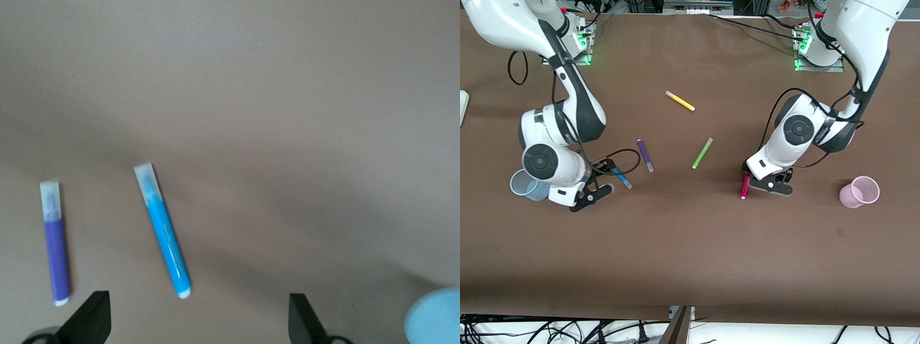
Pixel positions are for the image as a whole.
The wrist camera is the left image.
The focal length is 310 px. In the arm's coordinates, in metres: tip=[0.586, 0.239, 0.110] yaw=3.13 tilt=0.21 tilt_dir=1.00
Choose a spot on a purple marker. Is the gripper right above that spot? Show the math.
Purple marker: at (56, 251)
Where the gripper would land: (223, 218)
Offset right in the image ≈ -0.163 m
Offset up in the image ≈ -0.035 m
Image right, in the arm's axes = (cos(yaw), sin(yaw)) = (cos(3.13), sin(3.13)) = (-1.000, 0.012)
Image up, in the arm's axes = (-sin(yaw), cos(yaw)) = (-0.012, -1.000)
Move = offset right × image right + offset up × image up = -0.163 × (-1.000, 0.012) + (-0.035) × (-0.012, -1.000) = (0.163, 0.033) m
Goal = tip + move = (0.586, 0.239) + (0.163, 0.033) = (0.749, 0.272) m
Length of the move = √(0.163² + 0.033²) = 0.166 m
Lined up (within 0.02 m)? 0.166 ≥ 0.02, so no
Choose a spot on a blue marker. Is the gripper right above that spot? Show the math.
Blue marker: at (164, 232)
Where the gripper would land: (223, 218)
Offset right in the image ≈ -0.053 m
Offset up in the image ≈ -0.012 m
Image right, in the arm's axes = (cos(yaw), sin(yaw)) = (cos(3.13), sin(3.13)) = (-1.000, 0.012)
Image up, in the arm's axes = (-sin(yaw), cos(yaw)) = (-0.012, -1.000)
Move = offset right × image right + offset up × image up = -0.053 × (-1.000, 0.012) + (-0.012) × (-0.012, -1.000) = (0.053, 0.011) m
Goal = tip + move = (0.586, 0.239) + (0.053, 0.011) = (0.639, 0.250) m
Length of the move = √(0.053² + 0.011²) = 0.054 m
Lined up (within 0.02 m)? 0.054 ≥ 0.02, so no
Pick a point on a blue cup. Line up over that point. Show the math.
Blue cup: at (441, 322)
Where the gripper would land: (223, 218)
Offset right in the image ≈ 0.202 m
Offset up in the image ≈ -0.098 m
Image right, in the arm's axes = (cos(yaw), sin(yaw)) = (cos(3.13), sin(3.13)) = (-1.000, 0.012)
Image up, in the arm's axes = (-sin(yaw), cos(yaw)) = (-0.012, -1.000)
Move = offset right × image right + offset up × image up = 0.202 × (-1.000, 0.012) + (-0.098) × (-0.012, -1.000) = (-0.201, 0.100) m
Goal = tip + move = (0.586, 0.239) + (-0.201, 0.100) = (0.385, 0.339) m
Length of the move = √((-0.201)² + 0.100²) = 0.225 m
Already lined up (within 0.02 m)? 0.225 ≥ 0.02, so no
